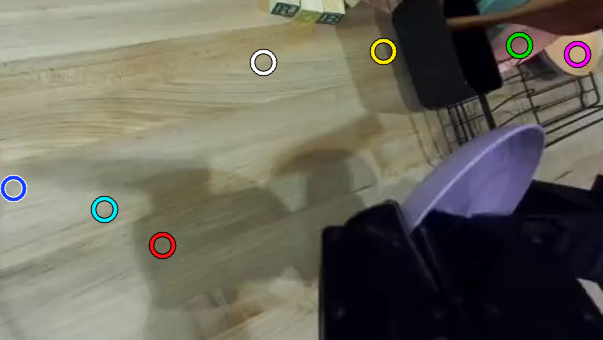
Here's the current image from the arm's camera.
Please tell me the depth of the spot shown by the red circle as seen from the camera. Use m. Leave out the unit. 0.410
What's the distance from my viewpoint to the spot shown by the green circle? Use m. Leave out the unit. 0.597
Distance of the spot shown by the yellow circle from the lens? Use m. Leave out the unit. 0.555
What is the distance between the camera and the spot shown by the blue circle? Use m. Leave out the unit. 0.370
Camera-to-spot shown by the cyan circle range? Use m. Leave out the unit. 0.395
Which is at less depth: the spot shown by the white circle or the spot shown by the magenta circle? spot shown by the white circle
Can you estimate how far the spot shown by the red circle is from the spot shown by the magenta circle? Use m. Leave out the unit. 0.742
